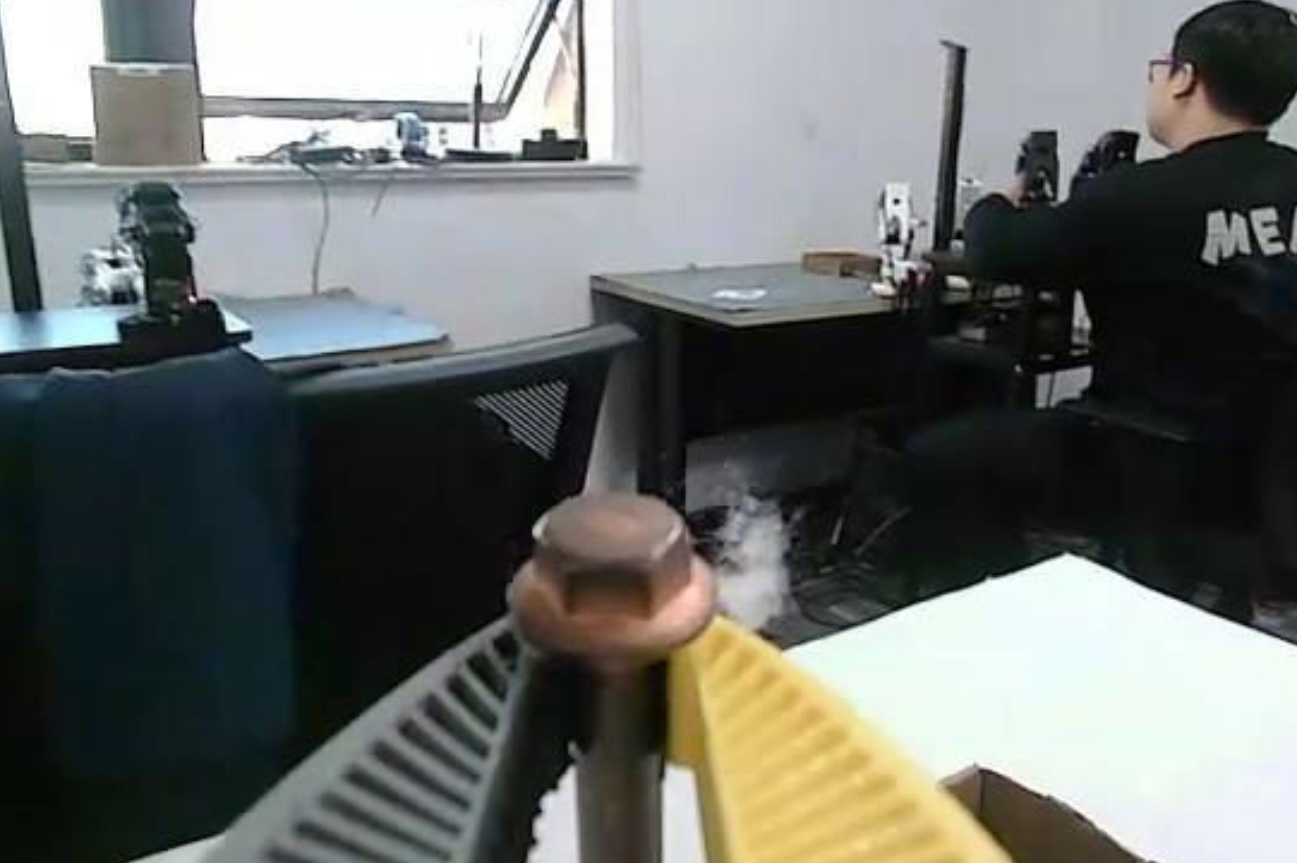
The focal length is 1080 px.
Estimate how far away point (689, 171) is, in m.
2.72
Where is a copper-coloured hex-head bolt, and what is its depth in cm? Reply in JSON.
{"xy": [614, 593], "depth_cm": 11.0}
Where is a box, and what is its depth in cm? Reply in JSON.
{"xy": [147, 104], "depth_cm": 209.1}
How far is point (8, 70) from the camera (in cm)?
146.3
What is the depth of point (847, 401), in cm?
284.0
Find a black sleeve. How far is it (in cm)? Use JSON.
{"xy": [1084, 233], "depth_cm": 179.3}
